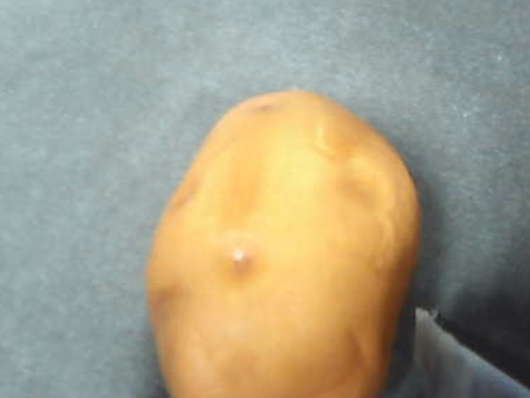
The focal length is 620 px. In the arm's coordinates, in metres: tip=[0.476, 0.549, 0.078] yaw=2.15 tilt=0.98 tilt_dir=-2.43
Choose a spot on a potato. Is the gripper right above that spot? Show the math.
Potato: at (285, 260)
Where the gripper would land: (213, 324)
Error right in the image ≈ 0.017 m
Error up in the image ≈ 0.007 m
Image right, in the arm's axes = (cos(yaw), sin(yaw)) = (cos(2.15), sin(2.15)) = (-0.547, 0.837)
Image up, in the arm's axes = (-sin(yaw), cos(yaw)) = (-0.837, -0.547)
Move = error right × image right + error up × image up = 0.017 × (-0.547, 0.837) + 0.007 × (-0.837, -0.547) = (-0.015, 0.010) m
New position = tip + move = (0.476, 0.549) + (-0.015, 0.010) = (0.461, 0.559) m
Distance to move = √((-0.015)² + 0.010²) = 0.018 m
Lined up (within 0.02 m)? 0.018 < 0.02, so yes
